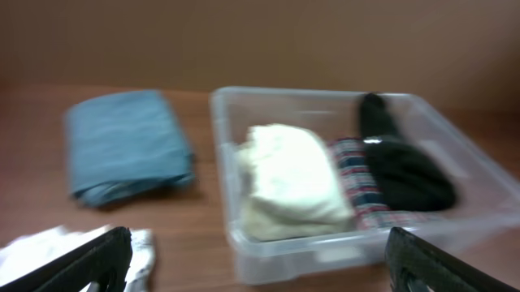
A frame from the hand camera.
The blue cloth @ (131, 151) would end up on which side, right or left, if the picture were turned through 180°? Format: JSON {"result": "right"}
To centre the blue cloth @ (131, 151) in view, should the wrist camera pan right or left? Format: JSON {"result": "left"}
